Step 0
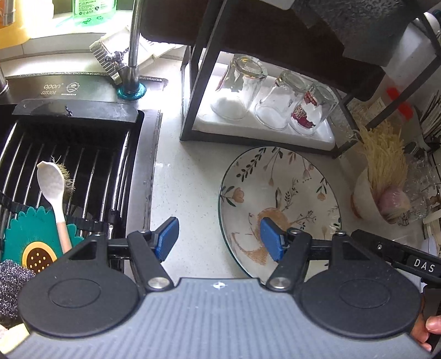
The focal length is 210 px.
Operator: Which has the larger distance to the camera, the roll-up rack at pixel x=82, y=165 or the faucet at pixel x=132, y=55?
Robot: The roll-up rack.
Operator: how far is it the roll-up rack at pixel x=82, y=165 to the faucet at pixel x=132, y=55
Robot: Approx. 18.4 cm.
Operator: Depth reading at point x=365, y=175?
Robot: Approx. 26.7 cm.
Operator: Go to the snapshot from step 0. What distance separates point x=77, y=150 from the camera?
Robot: Approx. 26.9 cm.
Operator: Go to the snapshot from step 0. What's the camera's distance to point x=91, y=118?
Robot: Approx. 23.4 cm.
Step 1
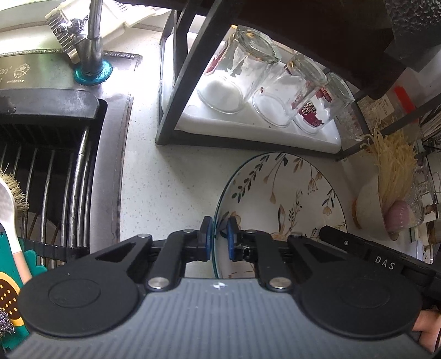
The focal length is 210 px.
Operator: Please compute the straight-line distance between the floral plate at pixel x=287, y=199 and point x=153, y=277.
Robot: Approx. 18.6 cm.
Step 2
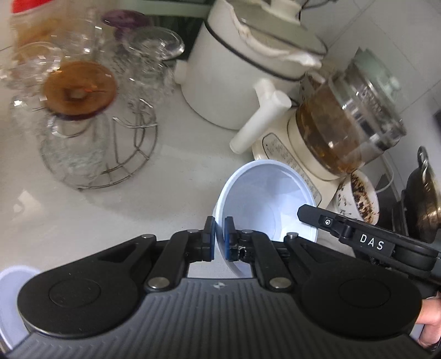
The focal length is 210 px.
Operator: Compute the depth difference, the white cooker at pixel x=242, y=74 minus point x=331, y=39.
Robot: Approx. -39.3 cm.
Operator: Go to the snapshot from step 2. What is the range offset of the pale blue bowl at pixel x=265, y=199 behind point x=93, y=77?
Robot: Approx. 9.1 cm.
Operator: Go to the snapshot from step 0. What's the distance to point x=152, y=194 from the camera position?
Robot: Approx. 21.9 cm.
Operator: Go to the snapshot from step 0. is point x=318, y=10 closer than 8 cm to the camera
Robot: No.
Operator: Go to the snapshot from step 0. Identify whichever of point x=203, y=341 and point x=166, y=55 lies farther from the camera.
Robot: Point x=166, y=55.
